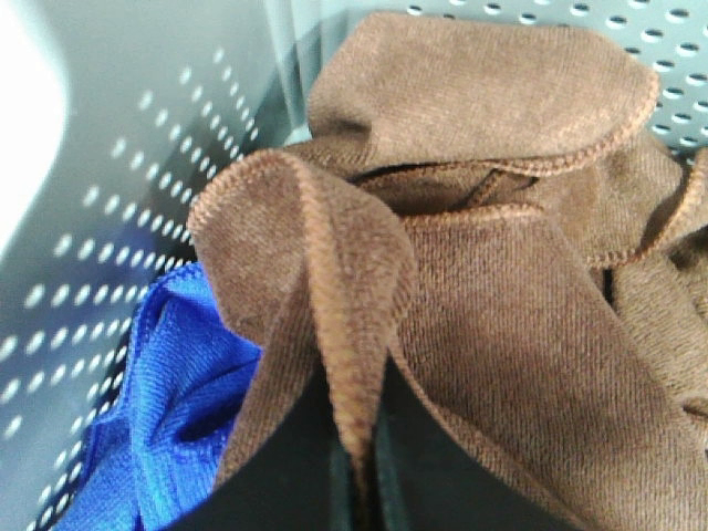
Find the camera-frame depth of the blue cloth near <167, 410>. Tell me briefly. 15.2 cm from the camera.
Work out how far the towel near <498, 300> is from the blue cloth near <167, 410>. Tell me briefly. Around 10.2 cm, point to point.
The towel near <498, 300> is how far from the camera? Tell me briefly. The camera is 17.0 cm from the towel near <498, 300>.
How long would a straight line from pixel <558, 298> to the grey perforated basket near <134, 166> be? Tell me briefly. Best guess: 12.6 cm.
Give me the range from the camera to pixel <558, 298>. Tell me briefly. 16.9 cm.
